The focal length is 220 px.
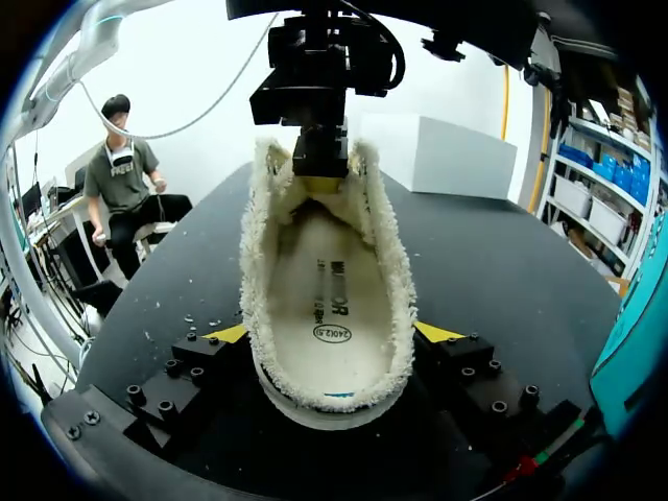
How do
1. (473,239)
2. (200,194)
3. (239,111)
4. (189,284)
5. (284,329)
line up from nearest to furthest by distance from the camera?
(284,329) < (189,284) < (473,239) < (239,111) < (200,194)

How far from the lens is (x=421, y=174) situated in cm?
36.4

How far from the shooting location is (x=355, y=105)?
1.31m

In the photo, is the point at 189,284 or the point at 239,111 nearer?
the point at 189,284

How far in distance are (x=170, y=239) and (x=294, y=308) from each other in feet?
0.70

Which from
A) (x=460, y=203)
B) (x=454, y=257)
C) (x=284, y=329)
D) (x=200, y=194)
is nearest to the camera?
(x=284, y=329)

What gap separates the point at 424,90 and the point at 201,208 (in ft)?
5.54

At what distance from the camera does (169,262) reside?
175 mm

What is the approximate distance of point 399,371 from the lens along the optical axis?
0.07 m

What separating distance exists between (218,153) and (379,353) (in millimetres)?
1710

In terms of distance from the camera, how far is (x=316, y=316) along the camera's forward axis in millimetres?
103

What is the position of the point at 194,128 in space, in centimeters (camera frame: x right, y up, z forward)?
(-104.9, 88.3, 120.8)

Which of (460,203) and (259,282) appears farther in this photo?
(460,203)

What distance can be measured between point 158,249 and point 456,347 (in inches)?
11.13

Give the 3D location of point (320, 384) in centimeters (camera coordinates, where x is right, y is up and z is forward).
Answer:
(-0.6, -5.2, 7.2)

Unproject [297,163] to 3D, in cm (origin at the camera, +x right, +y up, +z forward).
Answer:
(-1.9, 4.2, 10.2)

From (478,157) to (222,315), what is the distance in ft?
1.59

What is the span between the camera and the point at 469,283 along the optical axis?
6.60 inches

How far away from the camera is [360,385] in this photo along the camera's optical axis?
7.1 cm

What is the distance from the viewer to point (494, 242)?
23.3cm

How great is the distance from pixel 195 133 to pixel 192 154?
0.569 feet

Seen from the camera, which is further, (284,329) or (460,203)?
(460,203)

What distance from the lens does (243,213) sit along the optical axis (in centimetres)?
27.3
